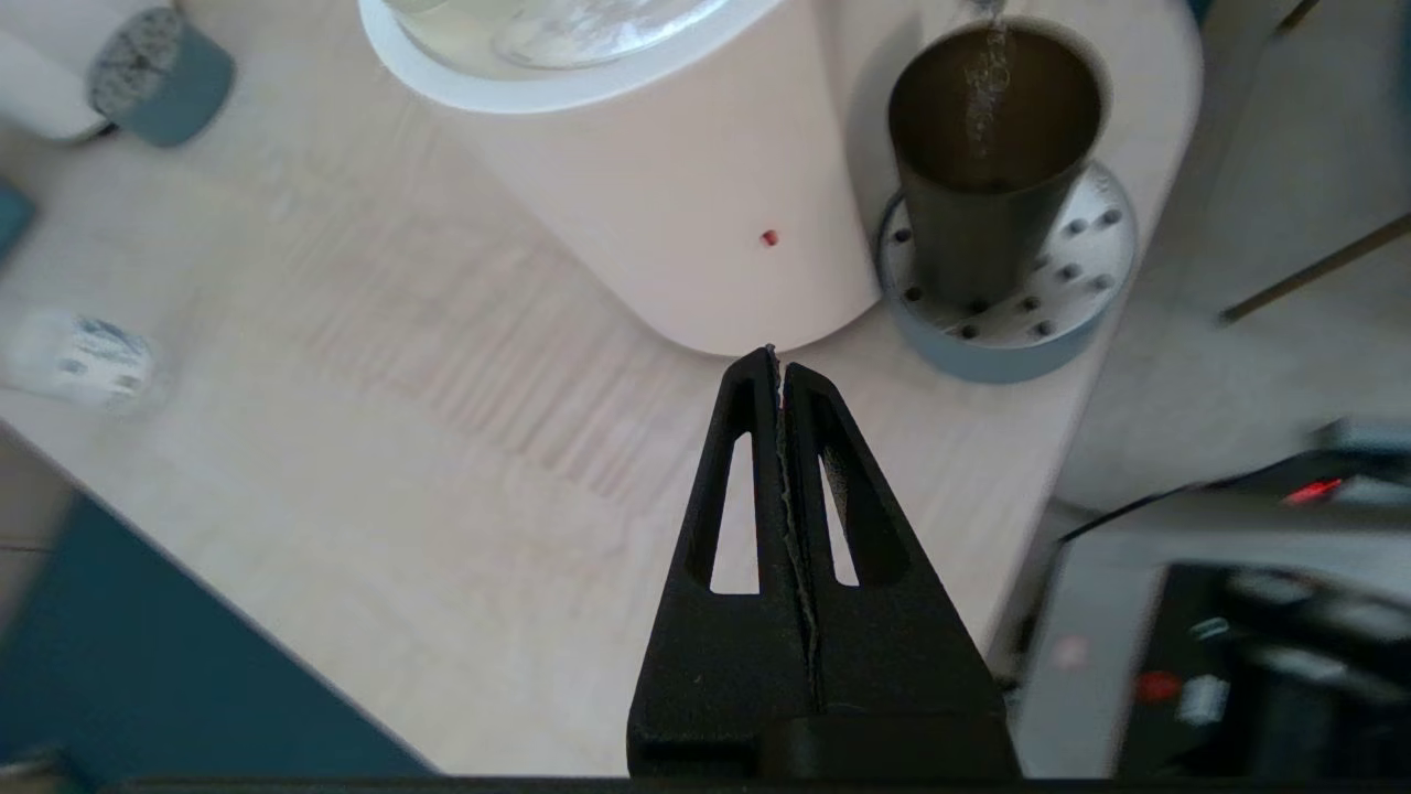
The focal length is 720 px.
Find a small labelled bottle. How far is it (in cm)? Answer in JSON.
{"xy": [81, 362], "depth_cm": 53.0}
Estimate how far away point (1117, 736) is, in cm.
75.2
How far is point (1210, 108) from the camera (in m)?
1.174
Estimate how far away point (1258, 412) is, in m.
1.031
